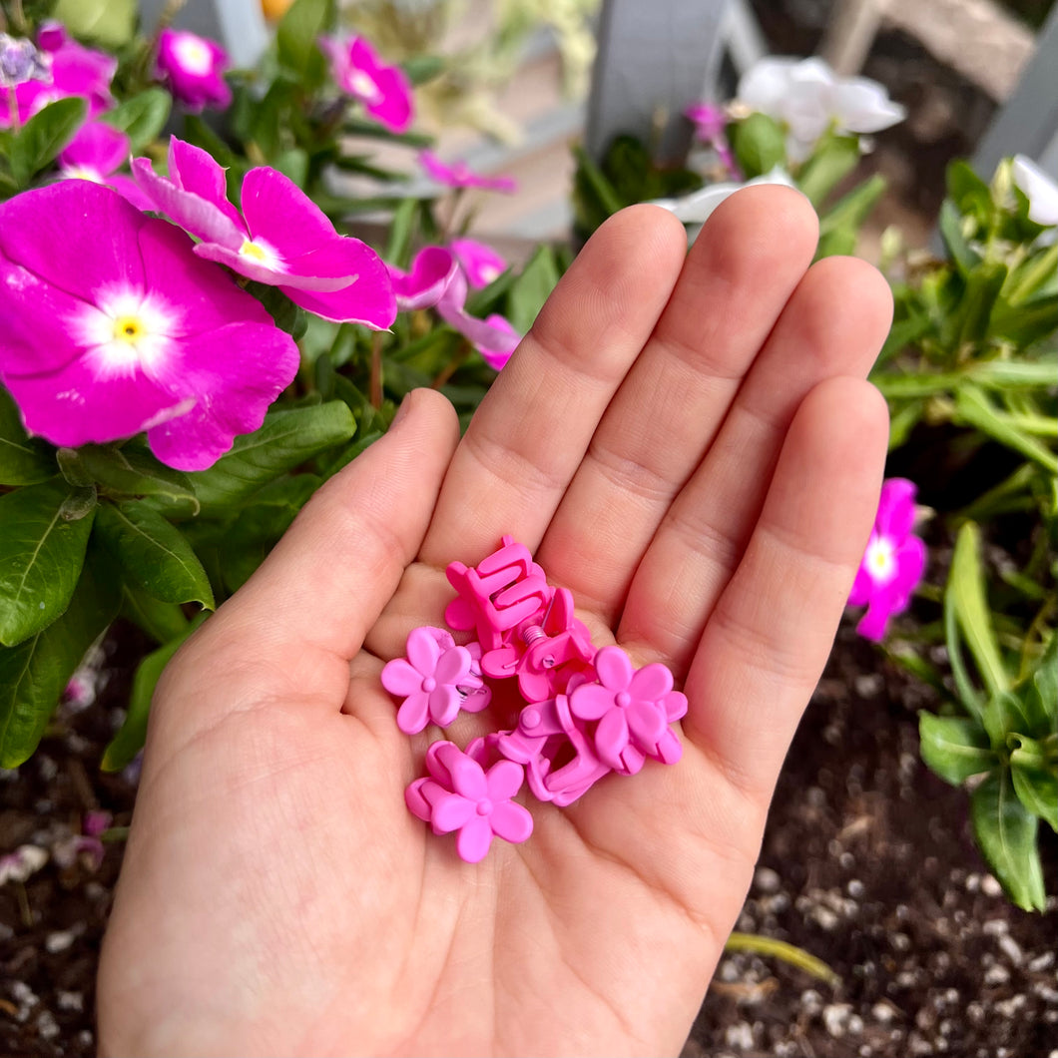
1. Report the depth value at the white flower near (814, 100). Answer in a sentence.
Its depth is about 40.2cm.
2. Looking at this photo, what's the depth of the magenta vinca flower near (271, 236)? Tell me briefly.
Estimated at 27.7cm.
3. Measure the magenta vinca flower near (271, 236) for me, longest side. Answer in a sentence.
I make the magenta vinca flower near (271, 236) about 5.5cm.
